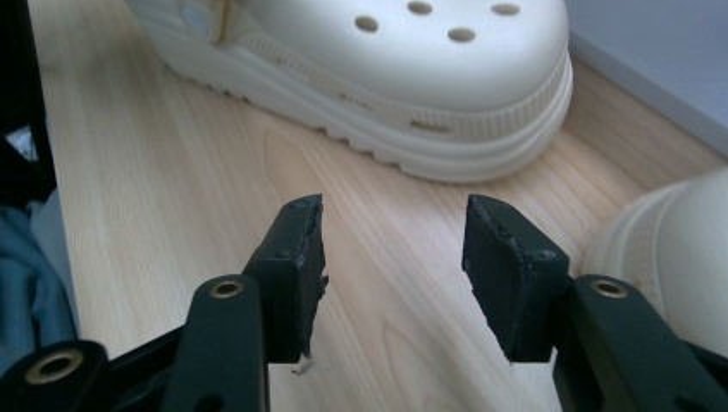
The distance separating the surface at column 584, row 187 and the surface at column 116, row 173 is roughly 25.4 centimeters.
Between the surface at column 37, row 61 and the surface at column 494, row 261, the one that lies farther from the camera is the surface at column 37, row 61.
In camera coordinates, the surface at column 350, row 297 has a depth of 16.3 centimeters.
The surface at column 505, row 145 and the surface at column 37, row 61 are 36.1 centimeters apart.
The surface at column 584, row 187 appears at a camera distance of 16.6 centimeters.
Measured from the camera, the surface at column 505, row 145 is 15.5 centimeters away.
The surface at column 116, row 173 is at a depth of 22.3 centimeters.
